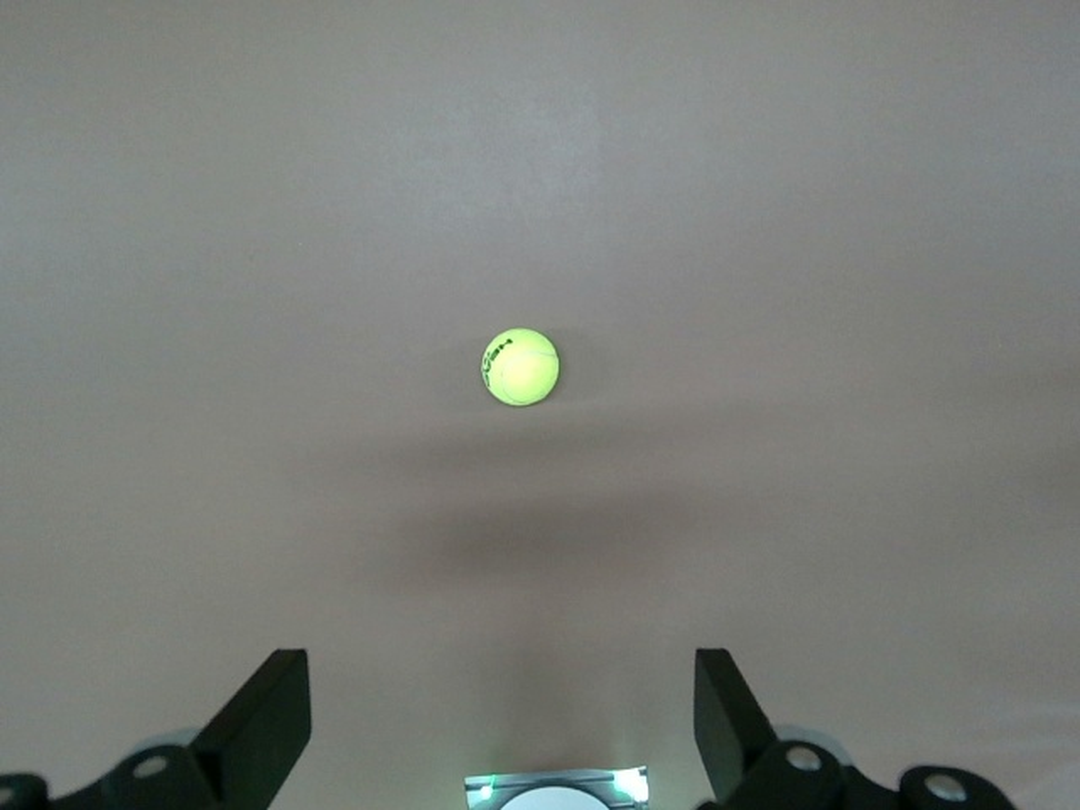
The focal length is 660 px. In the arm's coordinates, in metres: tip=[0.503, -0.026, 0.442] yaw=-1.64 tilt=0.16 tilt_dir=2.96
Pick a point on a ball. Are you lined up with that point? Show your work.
Ball: pixel (518, 367)
Where the gripper would land: (539, 373)
Error right in the picture ≈ -0.018 m
Error up in the picture ≈ 0.007 m
Picture right, in the arm's axes = (cos(yaw), sin(yaw)) = (cos(-1.64), sin(-1.64)) = (-0.069, -0.998)
Picture up, in the arm's axes = (-sin(yaw), cos(yaw)) = (0.998, -0.069)
Move = error right · picture right + error up · picture up = -0.018 · (-0.069, -0.998) + 0.007 · (0.998, -0.069) = (0.008, 0.017) m
New position = tip + move = (0.503, -0.026) + (0.008, 0.017) = (0.511, -0.009) m
Length of the move = √(0.008² + 0.017²) = 0.019 m
Lined up (within 0.02 m)? 0.019 < 0.02, so yes
